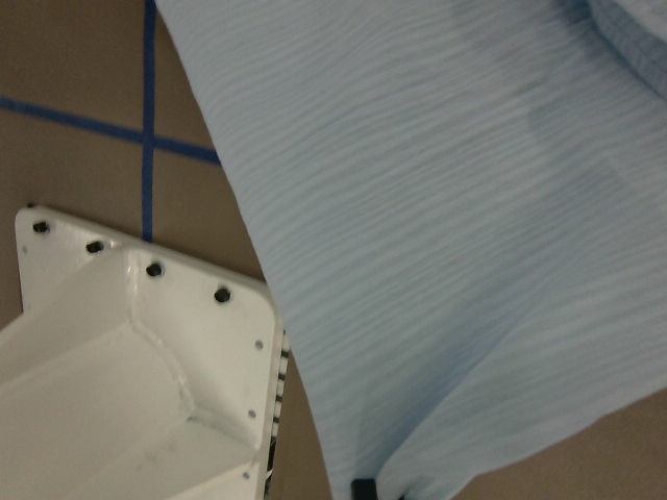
The photo places the surface at (552, 461) at a depth of 270 mm.
Seen from the camera, the surface at (148, 51) lies at a depth of 315 mm.
The distance of the surface at (148, 51) from the surface at (112, 26) is about 36 mm.
